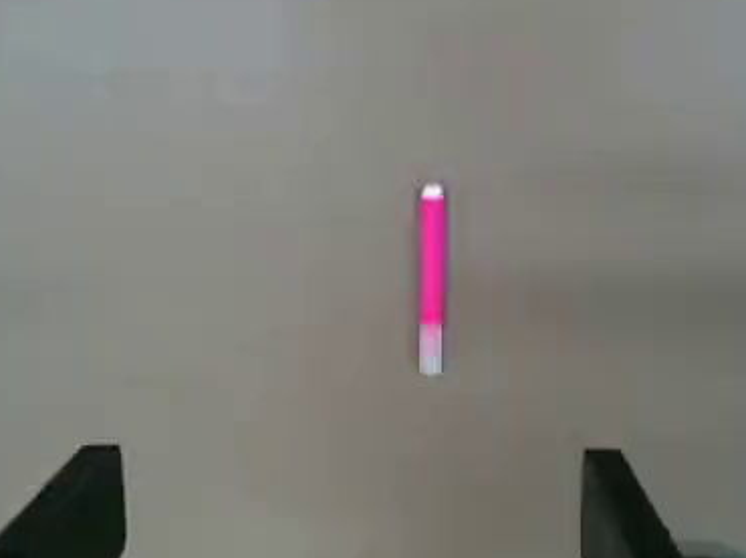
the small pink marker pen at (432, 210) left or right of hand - Right
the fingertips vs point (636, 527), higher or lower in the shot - Higher
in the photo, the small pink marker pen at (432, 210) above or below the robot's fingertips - Above
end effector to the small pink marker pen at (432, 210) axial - 386mm
